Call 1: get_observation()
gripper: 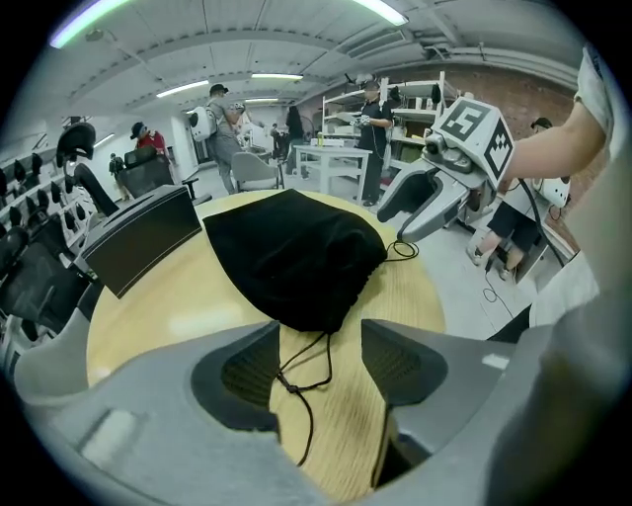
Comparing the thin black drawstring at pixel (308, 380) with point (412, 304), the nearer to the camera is the thin black drawstring at pixel (308, 380).
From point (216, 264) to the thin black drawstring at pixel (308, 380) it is 19.0 centimeters.
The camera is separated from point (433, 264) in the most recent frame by 123.7 centimeters.
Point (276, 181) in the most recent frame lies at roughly 141.6 centimeters from the camera.
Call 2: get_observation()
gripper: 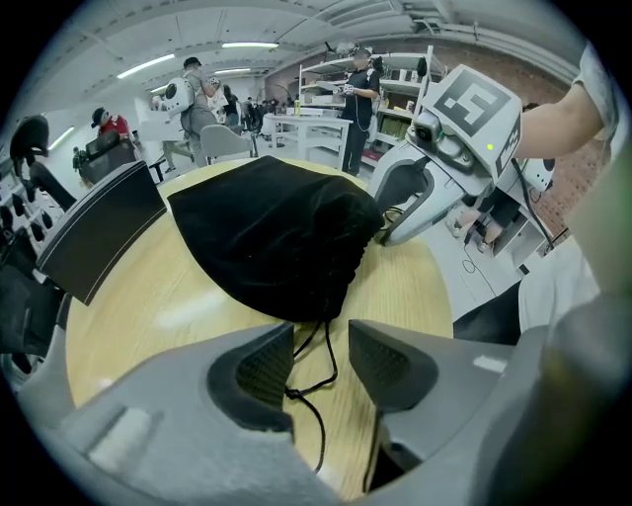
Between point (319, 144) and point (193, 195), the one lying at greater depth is point (319, 144).
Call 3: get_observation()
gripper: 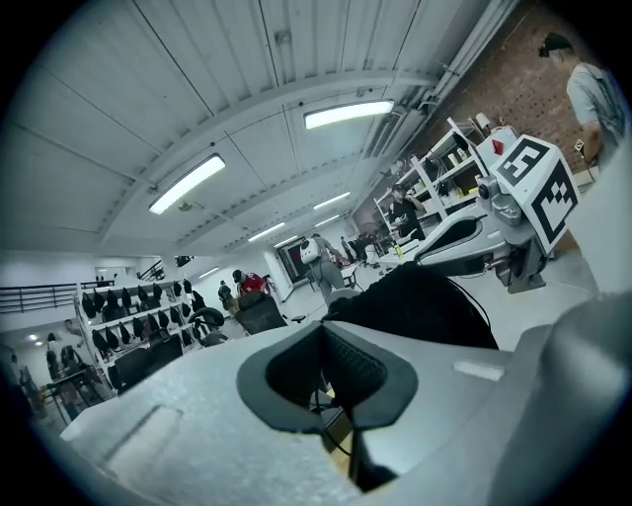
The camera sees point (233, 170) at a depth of 195.3 centimeters.
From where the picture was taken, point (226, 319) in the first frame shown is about 13.5 centimeters away.
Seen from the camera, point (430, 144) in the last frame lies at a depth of 208.6 centimeters.
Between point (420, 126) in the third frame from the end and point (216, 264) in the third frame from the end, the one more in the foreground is point (216, 264) in the third frame from the end.
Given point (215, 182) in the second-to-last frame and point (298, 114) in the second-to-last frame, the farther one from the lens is point (298, 114) in the second-to-last frame.
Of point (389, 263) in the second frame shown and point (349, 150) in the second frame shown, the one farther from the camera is point (349, 150) in the second frame shown.
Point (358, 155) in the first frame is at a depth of 133.6 centimeters.
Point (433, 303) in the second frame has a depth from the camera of 12.7 centimeters.
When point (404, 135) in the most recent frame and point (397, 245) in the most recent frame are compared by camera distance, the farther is point (404, 135) in the most recent frame.
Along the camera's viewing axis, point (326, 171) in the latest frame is 297.5 centimeters out.
